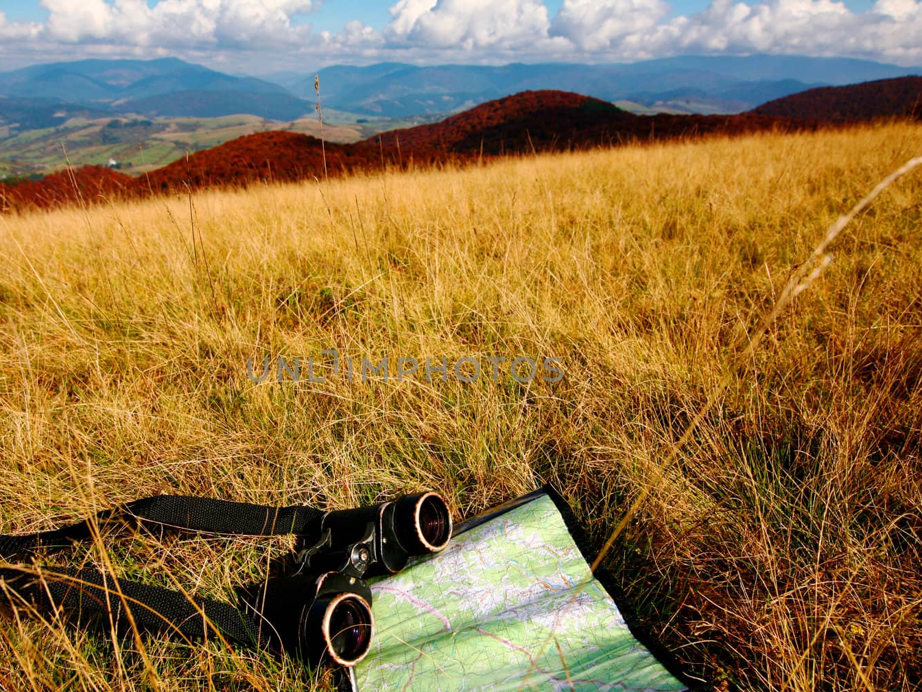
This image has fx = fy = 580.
Tell me which is bigger: the binoculars at pixel (342, 572) or the binocular lens at pixel (348, 628).
The binoculars
Need depth of the binoculars at pixel (342, 572) from the camera. Roughly is fine. Don't use digits.
Forty-six centimetres
Estimate depth: the binocular lens at pixel (348, 628). Roughly is fine. Don't use digits.
Forty-two centimetres
